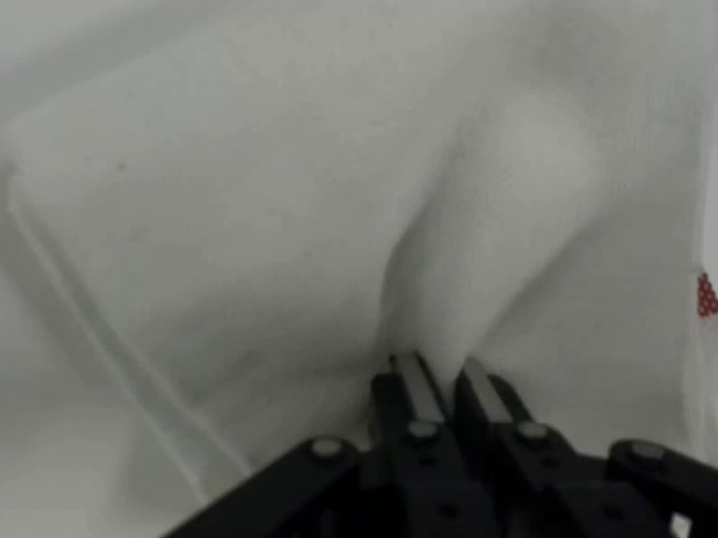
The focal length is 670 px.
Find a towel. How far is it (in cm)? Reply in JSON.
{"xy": [369, 178], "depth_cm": 15.6}
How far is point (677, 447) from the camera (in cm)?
17.7
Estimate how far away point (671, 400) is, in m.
0.18
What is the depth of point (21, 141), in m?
0.14
